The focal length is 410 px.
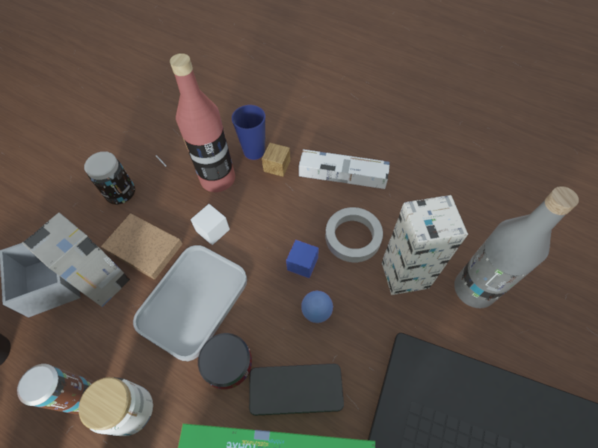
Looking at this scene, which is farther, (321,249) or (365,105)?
(365,105)

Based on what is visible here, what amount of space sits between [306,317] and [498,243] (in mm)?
322

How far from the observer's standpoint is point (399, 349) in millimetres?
686

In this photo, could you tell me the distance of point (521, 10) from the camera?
115.6 centimetres

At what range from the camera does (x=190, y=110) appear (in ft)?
2.239

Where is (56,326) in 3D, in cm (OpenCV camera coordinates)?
(-43.1, 18.3, 72.8)

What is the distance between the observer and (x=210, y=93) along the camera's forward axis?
3.327 feet

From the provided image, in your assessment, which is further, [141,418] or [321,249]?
[321,249]

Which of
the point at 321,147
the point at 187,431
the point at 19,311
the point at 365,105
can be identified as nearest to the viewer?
the point at 187,431

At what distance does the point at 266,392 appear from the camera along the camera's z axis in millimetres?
660

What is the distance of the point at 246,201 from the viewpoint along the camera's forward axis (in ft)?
2.797

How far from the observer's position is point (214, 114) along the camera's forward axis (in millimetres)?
710

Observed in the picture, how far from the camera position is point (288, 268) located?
76.2cm

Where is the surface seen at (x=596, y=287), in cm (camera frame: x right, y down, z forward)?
(54.3, 11.5, 74.6)

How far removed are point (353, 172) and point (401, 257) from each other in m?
0.253

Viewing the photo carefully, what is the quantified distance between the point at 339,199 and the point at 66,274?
511mm

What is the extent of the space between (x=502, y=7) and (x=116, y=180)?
1.135m

